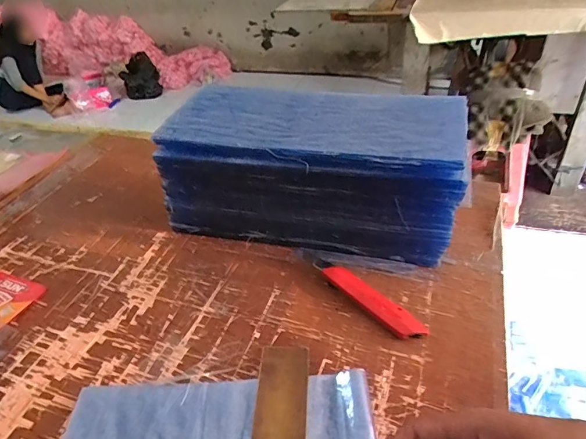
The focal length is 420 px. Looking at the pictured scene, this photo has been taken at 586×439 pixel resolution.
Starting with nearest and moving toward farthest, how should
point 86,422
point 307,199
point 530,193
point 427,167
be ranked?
1. point 86,422
2. point 427,167
3. point 307,199
4. point 530,193

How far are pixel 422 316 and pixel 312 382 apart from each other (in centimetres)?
15.3

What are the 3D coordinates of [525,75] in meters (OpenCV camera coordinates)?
(0.825, -0.510, 1.503)

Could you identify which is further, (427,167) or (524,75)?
(524,75)

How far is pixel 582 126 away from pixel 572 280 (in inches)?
27.07

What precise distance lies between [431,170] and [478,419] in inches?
9.67

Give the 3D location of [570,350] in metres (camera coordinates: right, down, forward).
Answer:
(1.175, 0.555, 1.795)

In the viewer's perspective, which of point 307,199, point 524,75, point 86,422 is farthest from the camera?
point 524,75

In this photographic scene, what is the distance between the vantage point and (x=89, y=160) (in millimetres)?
806

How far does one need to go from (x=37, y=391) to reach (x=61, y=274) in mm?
171

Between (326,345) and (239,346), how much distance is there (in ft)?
0.309

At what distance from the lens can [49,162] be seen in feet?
2.722

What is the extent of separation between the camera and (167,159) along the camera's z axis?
534 millimetres

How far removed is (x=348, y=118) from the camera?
1.754 feet

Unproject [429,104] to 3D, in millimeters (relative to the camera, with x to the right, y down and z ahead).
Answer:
(173, -146, 538)

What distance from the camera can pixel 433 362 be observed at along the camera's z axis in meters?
0.439

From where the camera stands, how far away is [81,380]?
44.2 centimetres

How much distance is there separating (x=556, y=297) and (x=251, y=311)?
1881 millimetres

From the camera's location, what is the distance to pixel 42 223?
658 mm

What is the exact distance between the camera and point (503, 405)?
40.0 cm

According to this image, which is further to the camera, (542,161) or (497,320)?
(542,161)

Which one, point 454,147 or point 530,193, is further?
point 530,193

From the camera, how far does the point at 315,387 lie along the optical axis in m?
0.409
